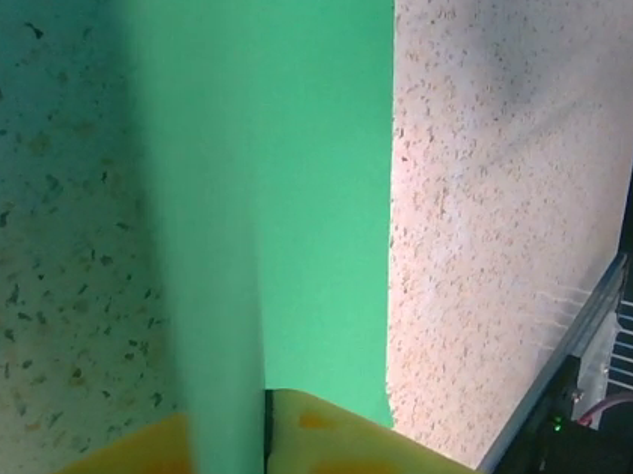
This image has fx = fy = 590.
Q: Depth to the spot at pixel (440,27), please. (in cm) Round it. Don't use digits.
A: twenty-one centimetres
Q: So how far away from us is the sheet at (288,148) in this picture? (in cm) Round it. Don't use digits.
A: fifteen centimetres
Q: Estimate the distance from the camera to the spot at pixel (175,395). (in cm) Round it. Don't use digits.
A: fourteen centimetres
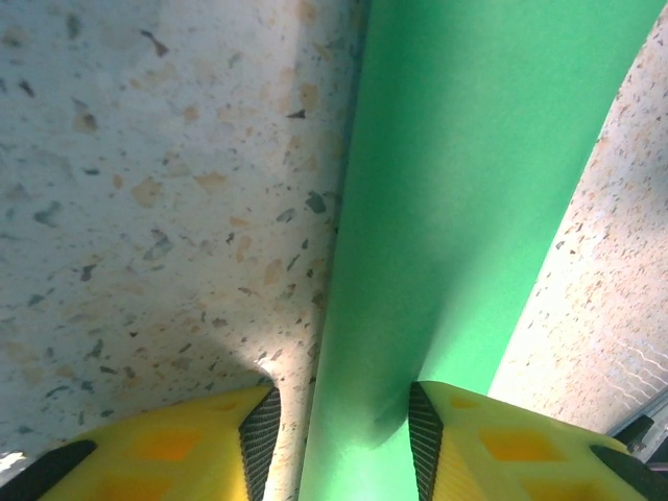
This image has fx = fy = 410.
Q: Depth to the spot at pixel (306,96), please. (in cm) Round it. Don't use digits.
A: six centimetres
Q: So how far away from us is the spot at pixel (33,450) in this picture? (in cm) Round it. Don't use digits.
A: seven centimetres
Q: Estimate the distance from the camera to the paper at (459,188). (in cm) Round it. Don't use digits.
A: seven centimetres
